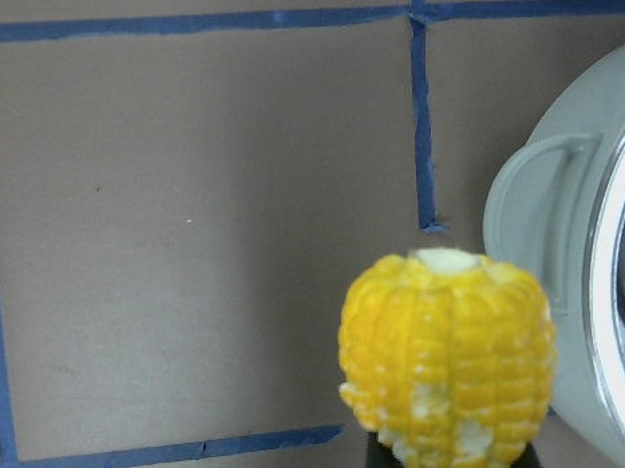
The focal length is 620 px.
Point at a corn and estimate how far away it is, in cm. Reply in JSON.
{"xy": [447, 369], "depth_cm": 13.1}
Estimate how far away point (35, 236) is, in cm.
34.0
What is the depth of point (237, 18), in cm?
34.4
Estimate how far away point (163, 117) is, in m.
0.344
